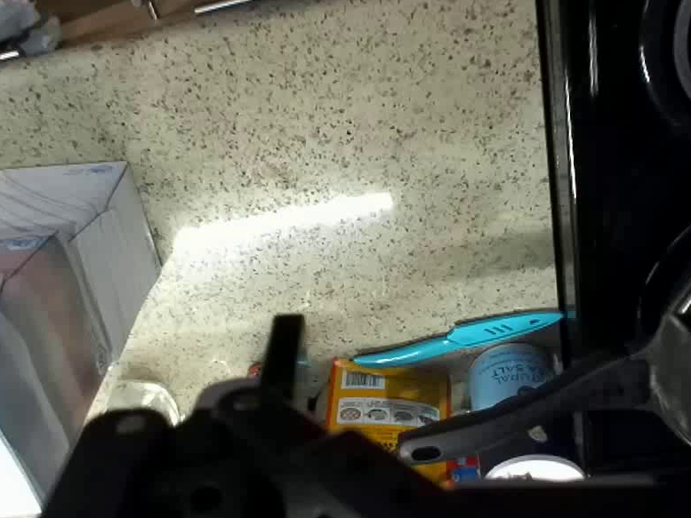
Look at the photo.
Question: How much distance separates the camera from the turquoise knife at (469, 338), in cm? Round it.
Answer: 61 centimetres

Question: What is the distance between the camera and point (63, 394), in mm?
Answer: 397 millimetres

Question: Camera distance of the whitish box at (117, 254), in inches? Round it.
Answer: 20 inches

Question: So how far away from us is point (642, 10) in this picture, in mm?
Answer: 396 millimetres

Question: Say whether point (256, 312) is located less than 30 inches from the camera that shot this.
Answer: Yes

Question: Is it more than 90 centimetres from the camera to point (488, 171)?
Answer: No

